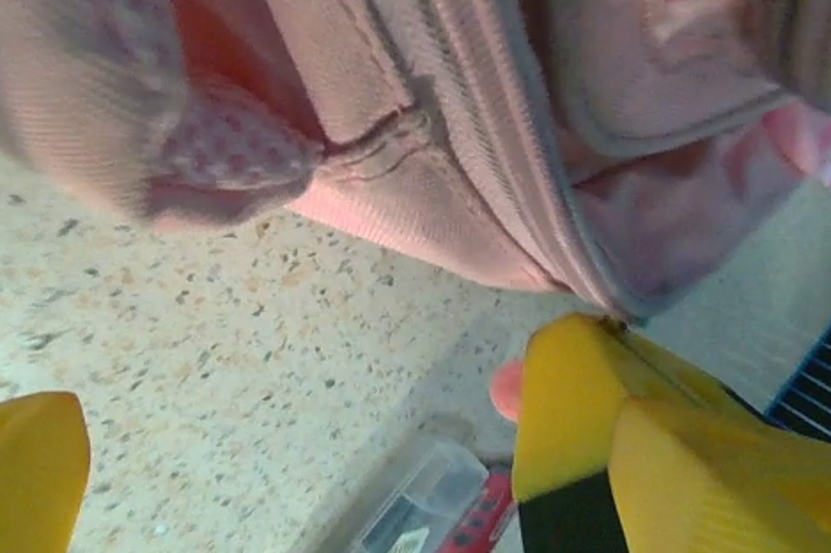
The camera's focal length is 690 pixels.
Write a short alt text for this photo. A pink zippered fabric item hangs above a speckled countertop, with yellow gripper fingers near the bottom of the view.
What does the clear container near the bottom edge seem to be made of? Transparent plastic
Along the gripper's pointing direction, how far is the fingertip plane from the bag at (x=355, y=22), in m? Something like 0.007 metres.
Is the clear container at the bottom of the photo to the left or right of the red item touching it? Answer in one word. Left
